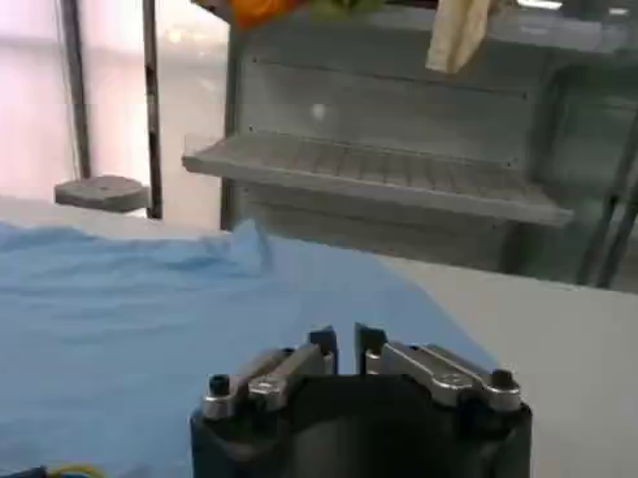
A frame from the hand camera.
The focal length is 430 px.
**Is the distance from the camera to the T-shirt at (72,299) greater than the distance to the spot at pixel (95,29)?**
No

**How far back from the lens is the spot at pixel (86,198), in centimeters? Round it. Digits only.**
143

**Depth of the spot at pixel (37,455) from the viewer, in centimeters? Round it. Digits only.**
21

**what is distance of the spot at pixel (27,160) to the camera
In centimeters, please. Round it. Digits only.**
184

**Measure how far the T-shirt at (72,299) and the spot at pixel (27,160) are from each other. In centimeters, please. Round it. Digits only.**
186

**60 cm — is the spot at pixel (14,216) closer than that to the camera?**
Yes

